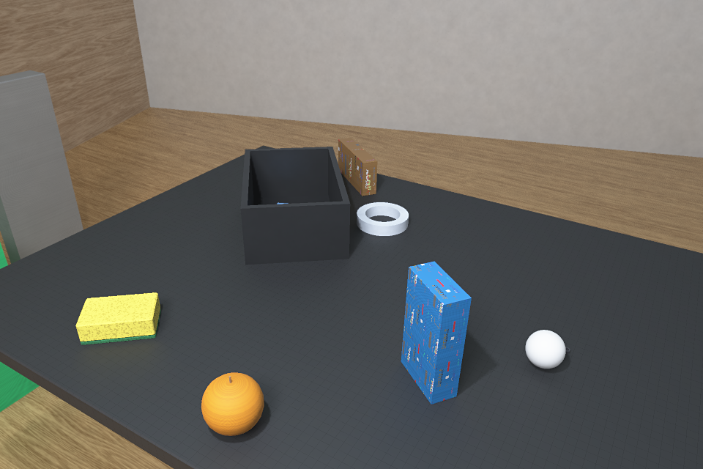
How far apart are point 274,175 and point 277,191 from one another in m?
0.042

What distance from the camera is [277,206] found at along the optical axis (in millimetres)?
1022

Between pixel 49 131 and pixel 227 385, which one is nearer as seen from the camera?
pixel 227 385

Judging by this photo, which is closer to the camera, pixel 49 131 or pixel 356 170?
pixel 356 170

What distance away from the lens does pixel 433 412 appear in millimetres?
758

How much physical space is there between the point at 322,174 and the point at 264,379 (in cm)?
61.8

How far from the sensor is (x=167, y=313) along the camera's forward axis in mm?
935

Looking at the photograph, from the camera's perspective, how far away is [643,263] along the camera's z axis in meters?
1.101

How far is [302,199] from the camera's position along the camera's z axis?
1315 millimetres

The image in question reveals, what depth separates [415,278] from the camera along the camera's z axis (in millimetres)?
746

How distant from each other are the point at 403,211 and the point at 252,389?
62.5cm

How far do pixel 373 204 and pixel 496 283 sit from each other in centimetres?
35.1

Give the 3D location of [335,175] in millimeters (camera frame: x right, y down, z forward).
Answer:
(-32, -121, 1149)

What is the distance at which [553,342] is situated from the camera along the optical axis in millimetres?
807

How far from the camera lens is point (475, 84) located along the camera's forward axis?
4298 millimetres

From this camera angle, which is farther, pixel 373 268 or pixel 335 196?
pixel 335 196

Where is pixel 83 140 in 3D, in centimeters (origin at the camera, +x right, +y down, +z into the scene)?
(-201.6, -70.9, 421.5)
